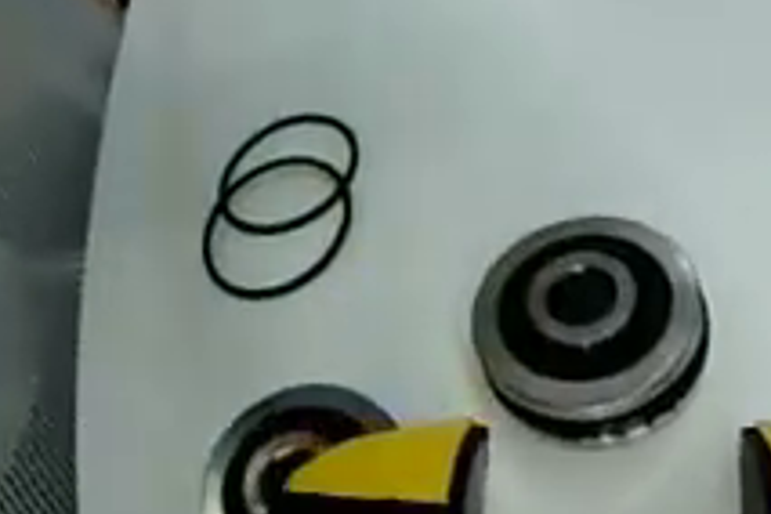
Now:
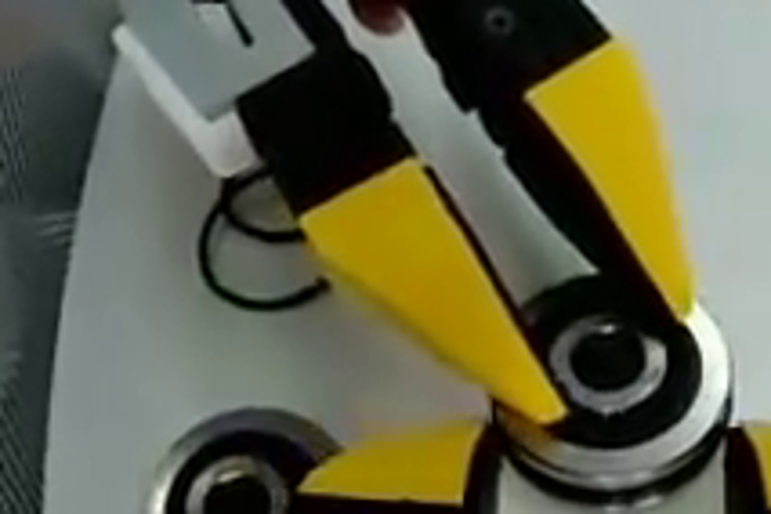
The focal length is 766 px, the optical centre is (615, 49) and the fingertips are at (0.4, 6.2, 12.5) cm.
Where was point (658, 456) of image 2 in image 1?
[637, 382]
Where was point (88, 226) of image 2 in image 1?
[99, 241]
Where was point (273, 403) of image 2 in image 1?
[310, 379]
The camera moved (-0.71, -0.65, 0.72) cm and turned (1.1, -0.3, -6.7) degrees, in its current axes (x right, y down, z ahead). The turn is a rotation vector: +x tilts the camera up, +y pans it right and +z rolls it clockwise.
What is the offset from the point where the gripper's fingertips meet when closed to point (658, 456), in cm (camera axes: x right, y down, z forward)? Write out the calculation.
Same point in image 1: (637, 382)
Lens distortion: too large to triangulate
Depth ≈ 10.9 cm
Right of the camera ≈ 0.7 cm
Down from the camera ≈ 6.4 cm
From the fingertips = (right, down, depth) − fingertips = (0.7, 6.4, 10.9) − (0.4, 6.2, 12.5) = (0.3, 0.2, -1.6) cm
Between the fingers? yes
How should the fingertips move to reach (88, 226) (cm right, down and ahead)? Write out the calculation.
Same point in image 1: (99, 241)
Lens distortion: too large to triangulate
Depth ≈ 16.7 cm
Right of the camera ≈ -14.2 cm
Down from the camera ≈ 4.8 cm
From the fingertips = (right, down, depth) − fingertips = (-14.2, 4.8, 16.7) − (0.4, 6.2, 12.5) = (-14.6, -1.4, 4.2) cm
Between the fingers? no
